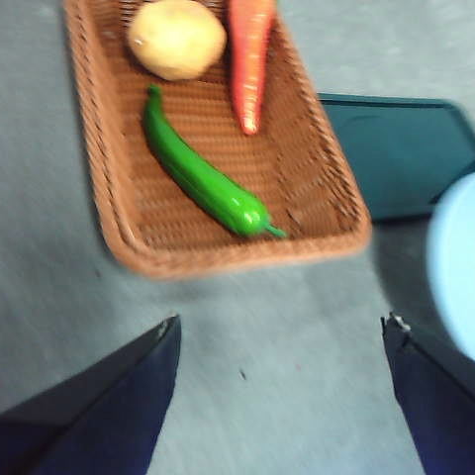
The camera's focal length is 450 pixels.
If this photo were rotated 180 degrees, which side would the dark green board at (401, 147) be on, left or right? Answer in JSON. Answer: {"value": "left"}
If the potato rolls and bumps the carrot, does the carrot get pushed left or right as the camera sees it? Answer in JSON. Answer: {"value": "right"}
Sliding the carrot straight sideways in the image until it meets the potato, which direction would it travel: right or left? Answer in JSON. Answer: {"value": "left"}
